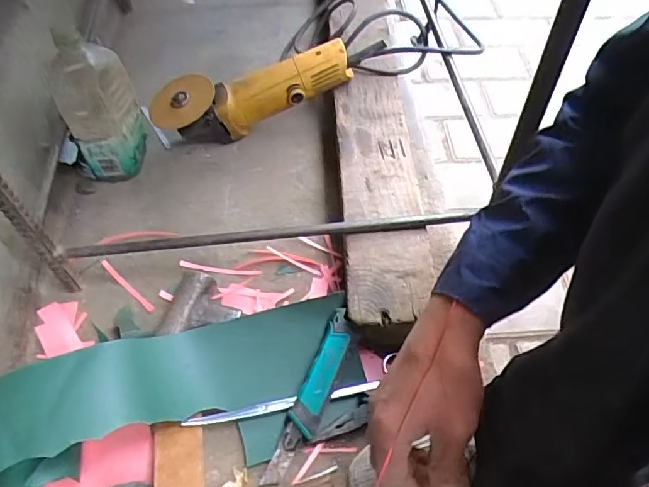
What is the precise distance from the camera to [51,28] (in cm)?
57.9

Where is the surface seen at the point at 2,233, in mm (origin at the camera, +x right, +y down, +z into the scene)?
(-356, -11, 552)

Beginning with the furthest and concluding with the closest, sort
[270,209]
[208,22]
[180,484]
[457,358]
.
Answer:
[208,22] → [270,209] → [180,484] → [457,358]

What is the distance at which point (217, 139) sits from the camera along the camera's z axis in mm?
754

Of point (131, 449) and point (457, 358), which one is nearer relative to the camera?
point (457, 358)

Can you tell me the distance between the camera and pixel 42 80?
24.04 inches

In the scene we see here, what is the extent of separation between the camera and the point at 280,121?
0.748 metres

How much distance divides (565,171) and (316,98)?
0.454m

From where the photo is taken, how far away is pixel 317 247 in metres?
0.639

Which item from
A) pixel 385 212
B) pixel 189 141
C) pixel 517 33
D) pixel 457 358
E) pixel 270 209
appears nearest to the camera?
pixel 457 358

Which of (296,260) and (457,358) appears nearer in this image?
(457,358)

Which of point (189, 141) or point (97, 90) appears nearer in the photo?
point (97, 90)

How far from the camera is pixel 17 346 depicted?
1.798 ft

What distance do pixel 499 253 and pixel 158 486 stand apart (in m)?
0.367

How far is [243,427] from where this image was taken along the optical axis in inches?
20.06

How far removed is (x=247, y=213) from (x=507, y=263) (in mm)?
409

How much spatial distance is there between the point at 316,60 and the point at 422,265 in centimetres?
33.8

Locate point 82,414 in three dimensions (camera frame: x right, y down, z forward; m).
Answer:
(-0.215, 0.152, 0.444)

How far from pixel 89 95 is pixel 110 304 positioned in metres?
0.258

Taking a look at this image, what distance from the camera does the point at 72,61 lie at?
60.3 centimetres

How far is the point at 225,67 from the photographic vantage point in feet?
3.124

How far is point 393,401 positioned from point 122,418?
0.863 feet

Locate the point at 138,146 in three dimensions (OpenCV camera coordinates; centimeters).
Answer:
(-26.5, -13.7, 70.9)
